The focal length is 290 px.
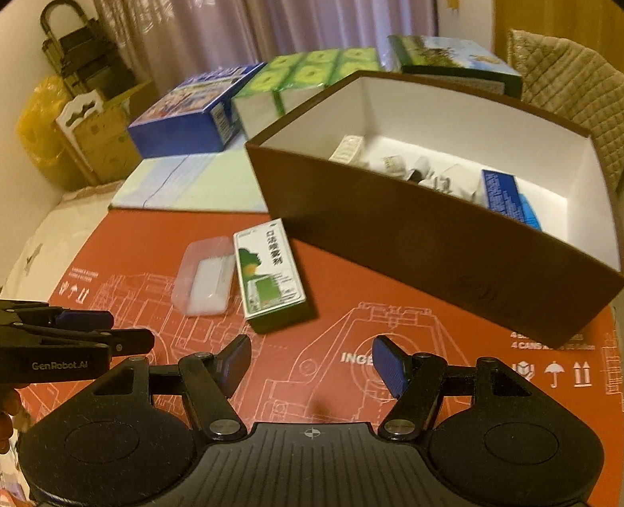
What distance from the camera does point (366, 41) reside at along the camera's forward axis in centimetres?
113.9

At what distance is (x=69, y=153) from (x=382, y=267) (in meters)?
1.555

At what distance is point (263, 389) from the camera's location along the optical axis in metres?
0.234

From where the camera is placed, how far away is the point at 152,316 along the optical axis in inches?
11.88

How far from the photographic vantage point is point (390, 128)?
1.394ft

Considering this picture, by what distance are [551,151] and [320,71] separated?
1.283 ft

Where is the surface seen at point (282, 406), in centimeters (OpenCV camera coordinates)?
(-2.4, 12.5, 22.1)

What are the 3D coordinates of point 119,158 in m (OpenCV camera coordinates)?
(-0.853, -0.436, 1.081)

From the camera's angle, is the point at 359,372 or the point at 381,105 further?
the point at 381,105

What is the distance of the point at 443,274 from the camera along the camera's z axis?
23.2 cm

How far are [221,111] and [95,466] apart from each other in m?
0.552

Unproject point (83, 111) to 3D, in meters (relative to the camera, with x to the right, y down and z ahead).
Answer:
(-1.163, -0.754, 1.066)

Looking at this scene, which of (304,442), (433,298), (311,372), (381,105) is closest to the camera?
(304,442)

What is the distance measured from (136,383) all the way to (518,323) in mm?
272

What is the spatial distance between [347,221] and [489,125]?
0.835ft

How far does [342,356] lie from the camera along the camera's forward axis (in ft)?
0.796

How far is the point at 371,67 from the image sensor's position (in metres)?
0.439

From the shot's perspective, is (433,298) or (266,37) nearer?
(433,298)

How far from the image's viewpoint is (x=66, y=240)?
3.155 feet

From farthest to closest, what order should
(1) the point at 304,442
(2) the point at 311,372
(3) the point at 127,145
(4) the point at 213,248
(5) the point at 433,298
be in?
1. (3) the point at 127,145
2. (4) the point at 213,248
3. (5) the point at 433,298
4. (2) the point at 311,372
5. (1) the point at 304,442

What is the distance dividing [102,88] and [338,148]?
1825mm

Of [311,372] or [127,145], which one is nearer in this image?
[311,372]

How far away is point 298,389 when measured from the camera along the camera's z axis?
0.229 metres
